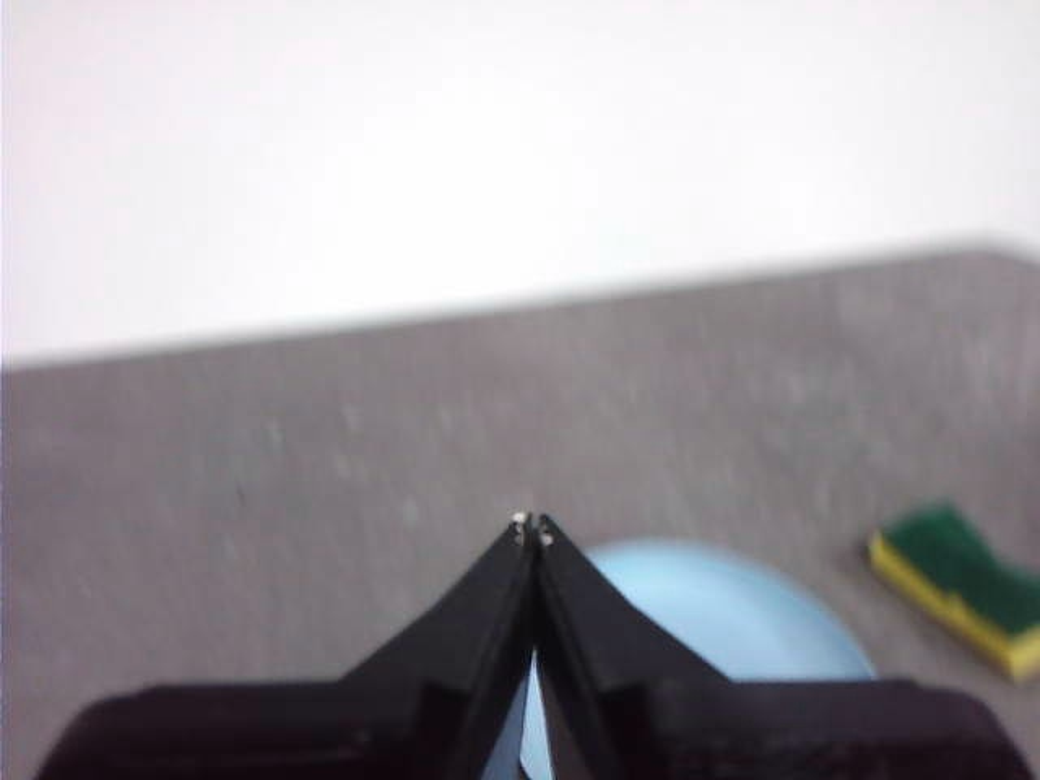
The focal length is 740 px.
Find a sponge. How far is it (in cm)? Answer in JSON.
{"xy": [959, 587], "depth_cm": 45.1}
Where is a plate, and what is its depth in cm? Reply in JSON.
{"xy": [714, 610], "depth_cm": 45.7}
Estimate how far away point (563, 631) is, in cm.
9.1
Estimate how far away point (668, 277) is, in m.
0.93
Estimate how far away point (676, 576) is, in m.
0.47
